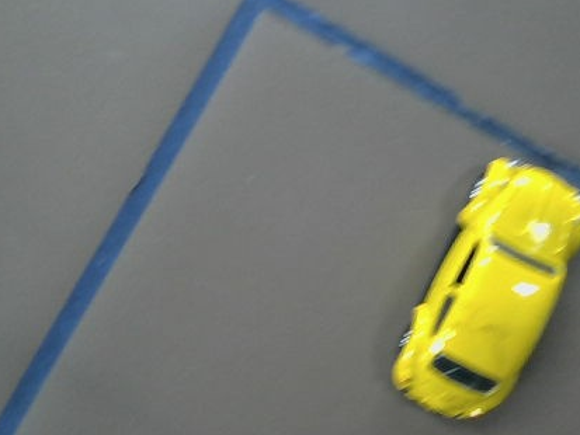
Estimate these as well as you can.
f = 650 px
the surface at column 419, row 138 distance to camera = 305 mm
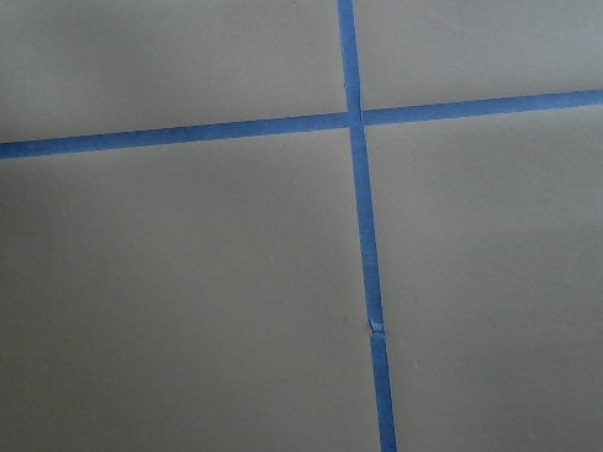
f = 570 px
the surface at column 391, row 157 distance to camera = 364 mm
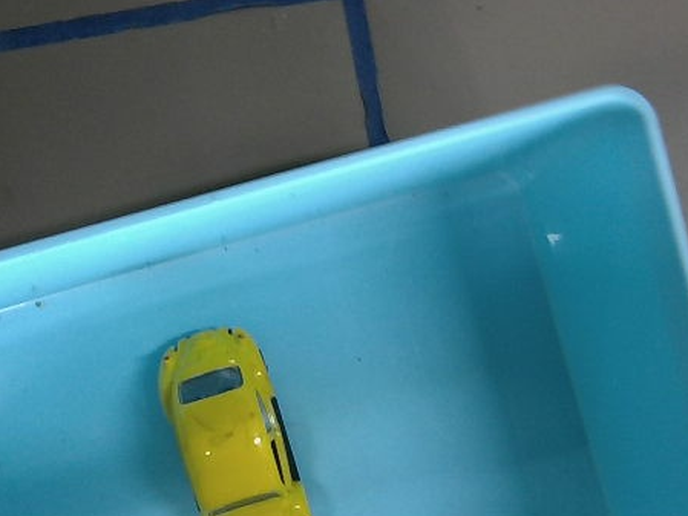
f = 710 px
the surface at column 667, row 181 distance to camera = 249 mm
